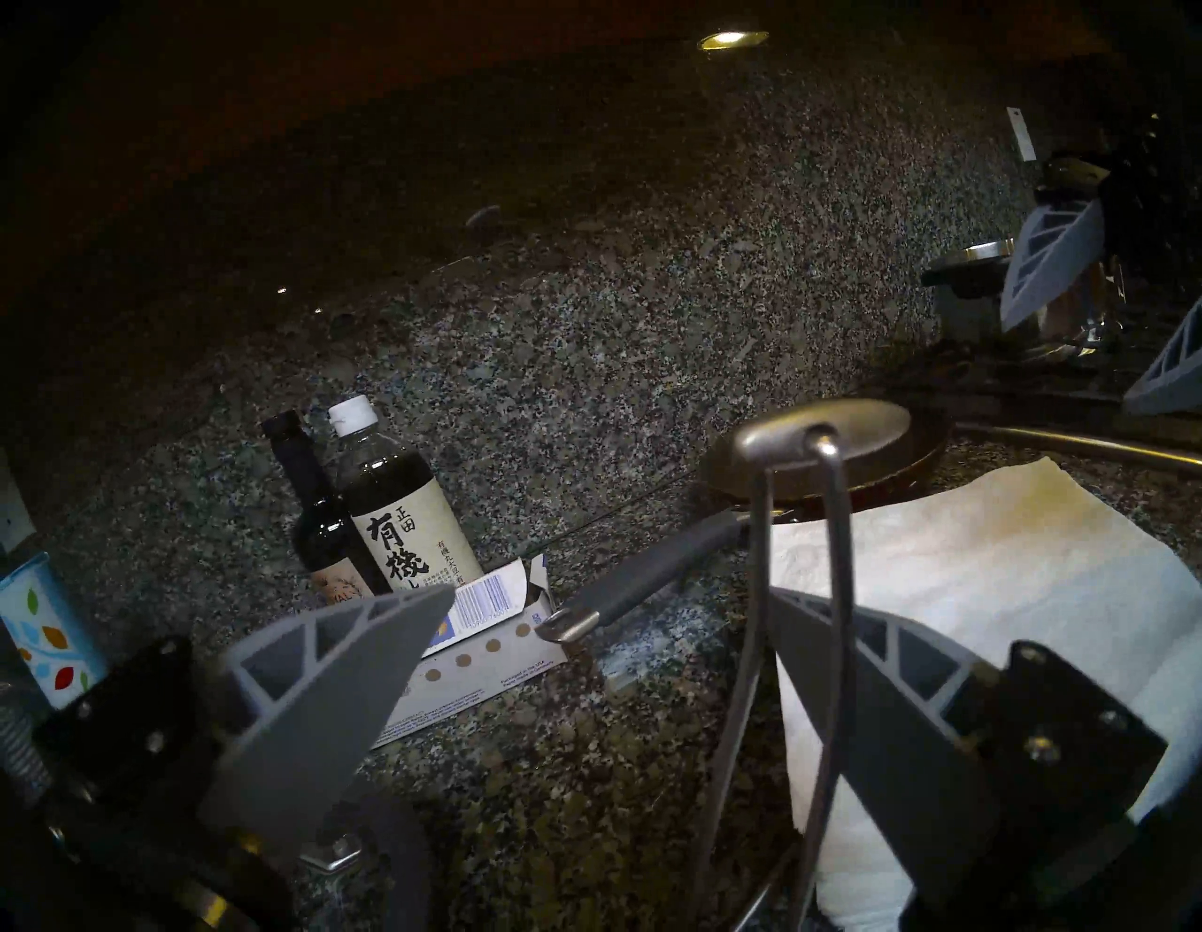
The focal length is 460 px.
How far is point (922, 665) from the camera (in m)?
0.07
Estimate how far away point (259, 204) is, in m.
0.34
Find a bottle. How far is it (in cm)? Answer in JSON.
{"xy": [386, 483], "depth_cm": 31.3}
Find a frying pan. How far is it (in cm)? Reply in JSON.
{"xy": [607, 603], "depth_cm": 22.5}
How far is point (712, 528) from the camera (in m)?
0.28
